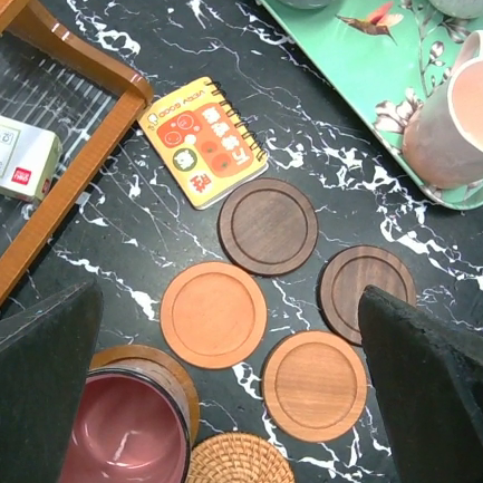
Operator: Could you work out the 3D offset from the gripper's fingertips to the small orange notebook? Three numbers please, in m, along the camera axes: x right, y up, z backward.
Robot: (-0.030, 0.117, -0.246)
